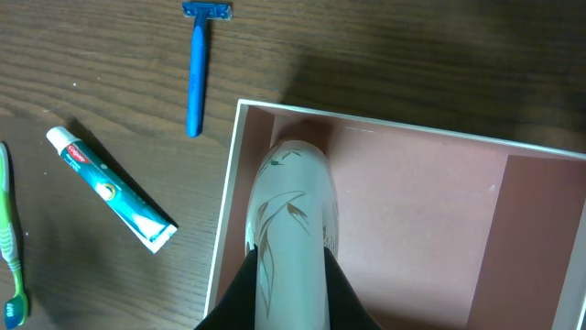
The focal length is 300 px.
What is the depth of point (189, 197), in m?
0.271
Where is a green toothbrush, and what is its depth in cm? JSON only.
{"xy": [16, 305], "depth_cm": 29.5}
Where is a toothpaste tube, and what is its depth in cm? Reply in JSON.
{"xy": [141, 218], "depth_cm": 26.7}
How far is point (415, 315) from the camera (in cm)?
24.6
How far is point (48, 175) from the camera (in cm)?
29.4
